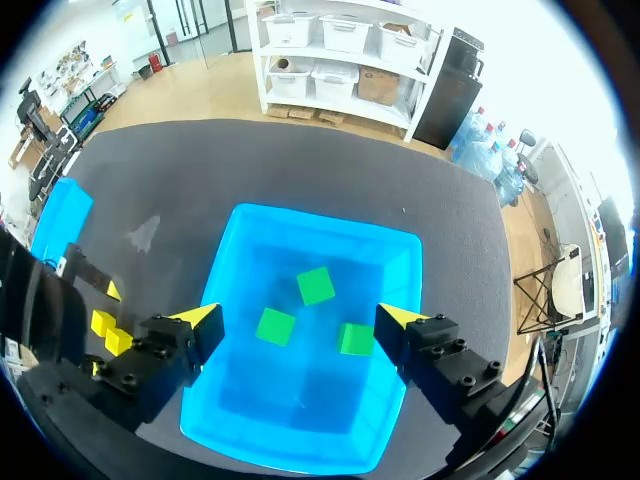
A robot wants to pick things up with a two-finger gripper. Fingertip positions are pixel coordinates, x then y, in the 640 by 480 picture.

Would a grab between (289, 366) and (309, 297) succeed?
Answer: No

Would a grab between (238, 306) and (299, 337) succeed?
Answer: No

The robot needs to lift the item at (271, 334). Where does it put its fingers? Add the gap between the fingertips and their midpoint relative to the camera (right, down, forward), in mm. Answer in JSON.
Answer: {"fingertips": [[254, 317], [303, 334]], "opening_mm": 51, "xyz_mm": [-28, 91, 191]}

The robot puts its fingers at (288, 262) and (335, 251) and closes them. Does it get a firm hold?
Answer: No

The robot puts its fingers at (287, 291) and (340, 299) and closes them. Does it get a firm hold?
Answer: Yes

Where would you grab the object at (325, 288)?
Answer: [[290, 296], [338, 281]]

